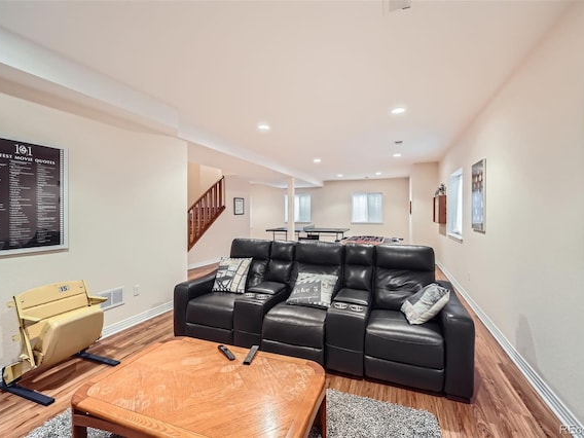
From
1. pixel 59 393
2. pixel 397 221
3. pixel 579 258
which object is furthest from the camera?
pixel 397 221

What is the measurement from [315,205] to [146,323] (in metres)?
8.15

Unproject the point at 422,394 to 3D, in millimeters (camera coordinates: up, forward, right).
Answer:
(-1324, 1997, 984)

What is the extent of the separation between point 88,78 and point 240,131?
2.01 meters

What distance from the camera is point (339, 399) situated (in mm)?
1925

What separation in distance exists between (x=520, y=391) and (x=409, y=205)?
7.33 m

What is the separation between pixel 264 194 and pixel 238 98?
26.8ft

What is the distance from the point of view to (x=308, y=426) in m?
1.26

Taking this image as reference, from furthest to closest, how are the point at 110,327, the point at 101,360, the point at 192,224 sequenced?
the point at 192,224 > the point at 110,327 > the point at 101,360

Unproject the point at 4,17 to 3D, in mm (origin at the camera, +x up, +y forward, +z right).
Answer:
(1350, 1836, -1929)

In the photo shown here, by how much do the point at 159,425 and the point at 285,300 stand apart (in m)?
1.74

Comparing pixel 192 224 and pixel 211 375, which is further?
pixel 192 224

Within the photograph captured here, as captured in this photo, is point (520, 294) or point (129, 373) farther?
point (520, 294)

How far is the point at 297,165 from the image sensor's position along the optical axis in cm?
708

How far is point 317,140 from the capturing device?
4.71 metres

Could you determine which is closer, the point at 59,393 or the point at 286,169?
the point at 59,393

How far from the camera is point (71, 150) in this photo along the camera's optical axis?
104 inches

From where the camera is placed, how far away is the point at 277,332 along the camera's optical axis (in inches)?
91.4

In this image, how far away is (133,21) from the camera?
1827 millimetres

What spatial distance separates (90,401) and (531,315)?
3.00m

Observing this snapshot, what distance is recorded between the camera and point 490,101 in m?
2.98

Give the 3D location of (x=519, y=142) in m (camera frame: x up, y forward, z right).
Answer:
(0.67, 2.28, 1.98)

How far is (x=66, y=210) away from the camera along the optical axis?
2599mm
